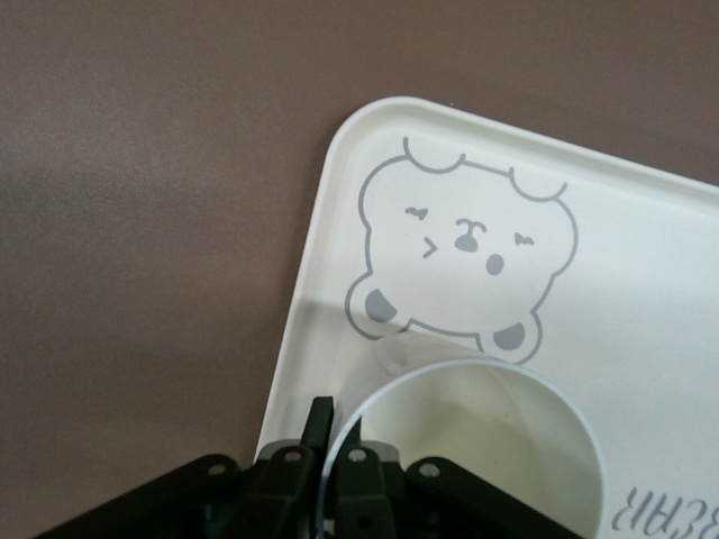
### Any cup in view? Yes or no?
yes

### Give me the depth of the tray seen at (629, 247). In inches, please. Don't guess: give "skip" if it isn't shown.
8.1 inches

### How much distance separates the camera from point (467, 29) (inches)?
7.6 inches

